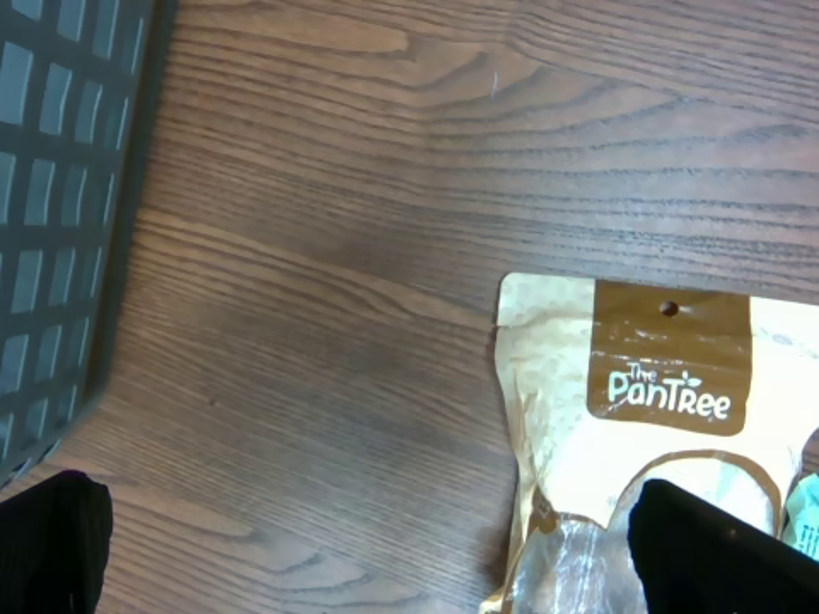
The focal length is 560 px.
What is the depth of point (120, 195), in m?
0.28
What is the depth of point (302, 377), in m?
0.31
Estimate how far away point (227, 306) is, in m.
0.31
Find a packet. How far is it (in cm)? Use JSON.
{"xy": [674, 384], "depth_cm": 24.6}
